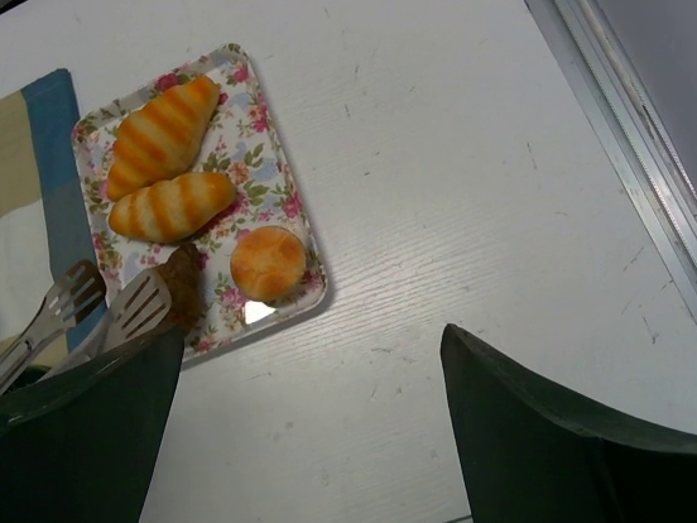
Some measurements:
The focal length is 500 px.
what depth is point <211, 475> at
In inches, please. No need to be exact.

Point <211, 475> sits about 17 in away.

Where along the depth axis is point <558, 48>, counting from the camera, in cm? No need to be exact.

That's 45 cm.

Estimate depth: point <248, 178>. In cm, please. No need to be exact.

It's about 48 cm away.

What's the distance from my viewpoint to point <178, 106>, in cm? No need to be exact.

48 cm or so.

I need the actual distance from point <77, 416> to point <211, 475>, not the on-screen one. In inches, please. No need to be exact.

15 in or so.

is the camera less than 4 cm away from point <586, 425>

Nope

